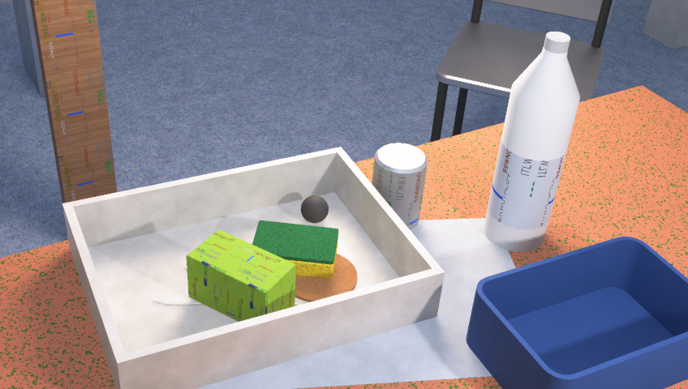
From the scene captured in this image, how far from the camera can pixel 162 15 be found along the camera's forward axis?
12.119 ft

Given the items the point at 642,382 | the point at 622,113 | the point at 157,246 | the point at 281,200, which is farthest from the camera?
the point at 622,113

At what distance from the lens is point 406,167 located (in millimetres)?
1173

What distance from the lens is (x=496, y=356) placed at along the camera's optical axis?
100.4 cm

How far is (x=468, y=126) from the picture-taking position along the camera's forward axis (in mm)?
3100

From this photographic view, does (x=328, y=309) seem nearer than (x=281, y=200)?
Yes

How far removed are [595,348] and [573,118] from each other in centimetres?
29.1

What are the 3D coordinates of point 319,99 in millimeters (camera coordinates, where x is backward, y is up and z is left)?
(-3195, 354, 92)

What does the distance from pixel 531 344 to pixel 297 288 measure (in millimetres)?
303

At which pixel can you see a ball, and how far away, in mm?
(314, 209), 1208 mm

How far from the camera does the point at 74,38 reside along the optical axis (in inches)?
83.17

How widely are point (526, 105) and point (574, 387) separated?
361 mm

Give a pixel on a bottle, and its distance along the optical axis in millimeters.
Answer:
[532, 149], 1116 millimeters

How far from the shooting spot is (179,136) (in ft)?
9.609

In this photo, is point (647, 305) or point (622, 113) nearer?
point (647, 305)

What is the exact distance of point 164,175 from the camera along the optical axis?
273.8 centimetres

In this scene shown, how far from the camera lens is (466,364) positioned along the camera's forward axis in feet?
3.393

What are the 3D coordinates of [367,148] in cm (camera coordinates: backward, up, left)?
(-294.1, 15.7, -8.2)

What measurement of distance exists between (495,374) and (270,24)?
287.8 cm
